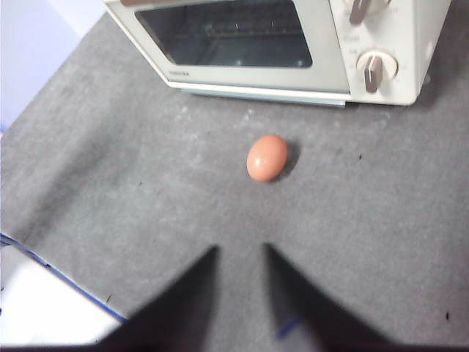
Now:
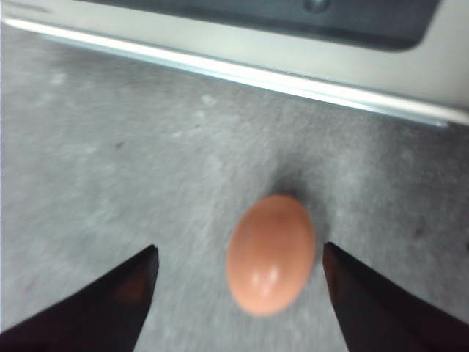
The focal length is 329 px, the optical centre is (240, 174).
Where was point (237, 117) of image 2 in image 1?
[263, 116]
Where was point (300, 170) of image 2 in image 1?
[288, 134]
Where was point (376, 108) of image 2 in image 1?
[317, 101]
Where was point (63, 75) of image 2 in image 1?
[186, 107]
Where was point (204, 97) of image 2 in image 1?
[249, 110]
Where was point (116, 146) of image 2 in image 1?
[207, 133]
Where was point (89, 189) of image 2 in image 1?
[192, 151]
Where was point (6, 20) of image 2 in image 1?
[169, 83]
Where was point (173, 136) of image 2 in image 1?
[233, 126]
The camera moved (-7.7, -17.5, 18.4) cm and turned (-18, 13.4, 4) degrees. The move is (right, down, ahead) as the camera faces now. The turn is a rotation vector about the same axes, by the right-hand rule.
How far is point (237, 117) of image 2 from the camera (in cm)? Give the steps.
Same point in image 1: (263, 116)
Lens distortion: small
Without the rotation = (263, 116) rotated by (18, -13.4, -4) degrees = (174, -2)
Parallax in y = -2 - 117 = -119 px
Pixels from centre = -2 - 174 = -176 px
Depth = (focal length * move down - pixels from centre * move ahead) / parallax = (329 * (-17.5) - (-176) * 18.4) / (-119) = (-5757.5 - (-3238.4)) / (-119) = -2519.1 / (-119) = 21.2 cm
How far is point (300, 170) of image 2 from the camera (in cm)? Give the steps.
Same point in image 1: (288, 134)
Lens distortion: small
Without the rotation = (288, 134) rotated by (18, -13.4, -4) degrees = (204, 20)
Parallax in y = 20 - 170 = -150 px
Pixels from centre = 20 - 174 = -154 px
Depth = (focal length * move down - pixels from centre * move ahead) / parallax = (329 * (-17.5) - (-154) * 18.4) / (-150) = (-5757.5 - (-2833.6)) / (-150) = -2923.9 / (-150) = 19.5 cm
